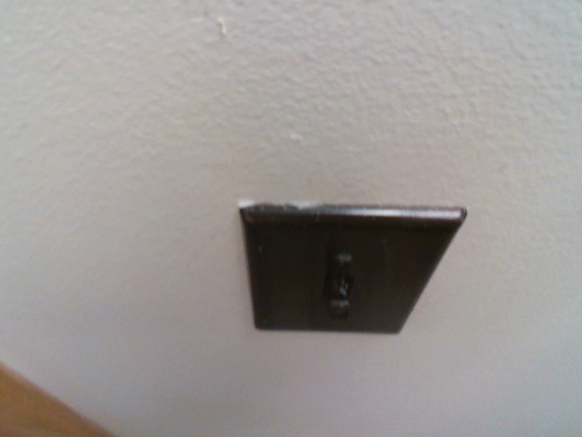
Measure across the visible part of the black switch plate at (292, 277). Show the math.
Real size: about 6.6 cm
Edges: (248, 266), (433, 270)
Size in pixels = sqrt((433 - 248)^2 + (270 - 266)^2) = 185 px
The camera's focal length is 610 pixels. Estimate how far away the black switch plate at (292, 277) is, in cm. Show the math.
Depth = focal length * real size / size in pixels = 610 * 6.6 / 185 = 21.8 cm
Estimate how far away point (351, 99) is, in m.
0.155
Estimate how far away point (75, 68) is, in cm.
15.0
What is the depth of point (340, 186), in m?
0.185
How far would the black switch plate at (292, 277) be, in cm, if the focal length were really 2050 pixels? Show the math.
Depth = focal length * real size / size in pixels = 2050 * 6.6 / 185 = 73.1 cm
